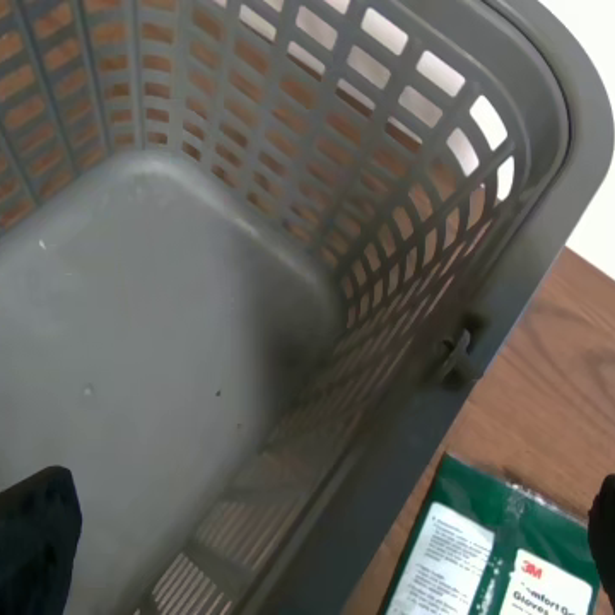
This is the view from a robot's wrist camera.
how far left or right do the fingers have to go to be in line with the basket at (538, 154)
a) right 3.4 in
b) left 3.4 in
a) right 3.4 in
how far forward must the claw go to be level with the basket at (538, 154)
a) 10.1 in
b) 6.7 in
b) 6.7 in
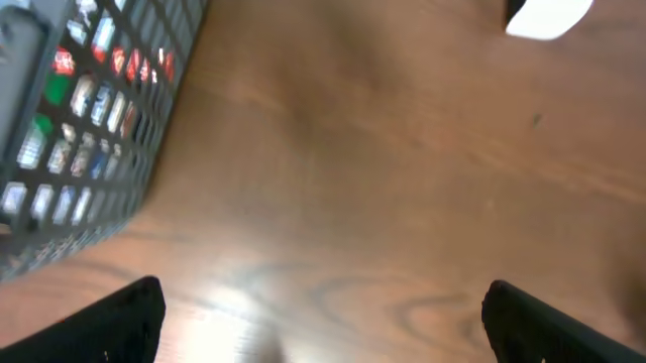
how far left or right do the fingers have to go to be in line with the basket at (90, 131)
a) right 6.0 in
b) left 6.0 in
b) left 6.0 in
how far forward must the claw go to be level with the basket at (90, 131)
a) 5.2 in
b) 9.1 in
c) 3.0 in
d) 1.7 in
a) 5.2 in
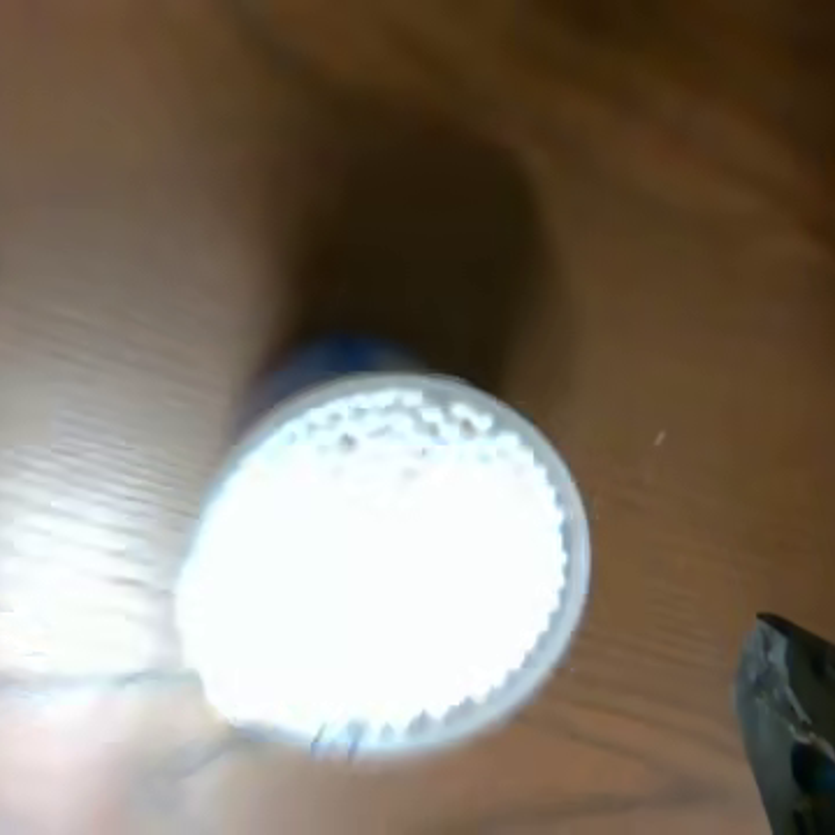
how far left or right do the fingers have to go to be in line with the white-capped bottle at (383, 569)
right 0.3 in
how far forward must the claw go to be level with the white-capped bottle at (383, 569)
a) 8.7 in
b) 4.2 in
c) 2.0 in
c) 2.0 in
